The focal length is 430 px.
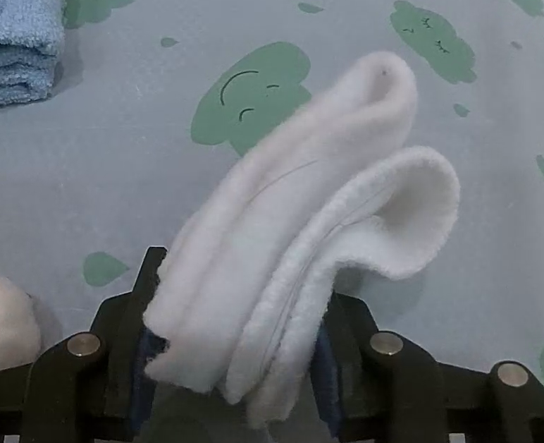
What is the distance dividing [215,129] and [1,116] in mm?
93

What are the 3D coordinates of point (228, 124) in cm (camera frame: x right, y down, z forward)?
(-1.6, -3.6, 15.8)

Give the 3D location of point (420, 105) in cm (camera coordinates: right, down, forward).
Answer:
(6.4, -4.7, 17.3)

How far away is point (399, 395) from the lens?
0.226 ft

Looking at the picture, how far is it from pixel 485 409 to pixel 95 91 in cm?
17.2

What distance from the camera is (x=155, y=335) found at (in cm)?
8.2

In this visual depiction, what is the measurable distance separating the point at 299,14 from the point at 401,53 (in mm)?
55

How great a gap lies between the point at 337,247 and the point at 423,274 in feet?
0.197

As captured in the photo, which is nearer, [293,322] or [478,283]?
[293,322]

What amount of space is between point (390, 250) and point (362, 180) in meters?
0.017

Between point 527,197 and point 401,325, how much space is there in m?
0.078

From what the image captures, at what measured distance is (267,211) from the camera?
0.078 metres

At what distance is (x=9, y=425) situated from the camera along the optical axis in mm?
63

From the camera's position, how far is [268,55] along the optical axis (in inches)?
7.16

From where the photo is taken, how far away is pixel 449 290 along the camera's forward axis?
0.130 metres

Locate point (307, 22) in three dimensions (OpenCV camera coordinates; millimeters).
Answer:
(19, -96, 197)

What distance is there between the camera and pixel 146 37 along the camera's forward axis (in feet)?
0.602

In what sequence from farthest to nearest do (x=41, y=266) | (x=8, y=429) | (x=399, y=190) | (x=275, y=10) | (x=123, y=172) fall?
1. (x=275, y=10)
2. (x=123, y=172)
3. (x=41, y=266)
4. (x=399, y=190)
5. (x=8, y=429)

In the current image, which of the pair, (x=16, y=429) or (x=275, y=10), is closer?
(x=16, y=429)

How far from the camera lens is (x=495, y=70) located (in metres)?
0.192

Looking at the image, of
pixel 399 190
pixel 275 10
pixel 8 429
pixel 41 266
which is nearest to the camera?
pixel 8 429

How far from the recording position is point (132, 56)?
0.576 feet

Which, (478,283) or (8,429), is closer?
(8,429)
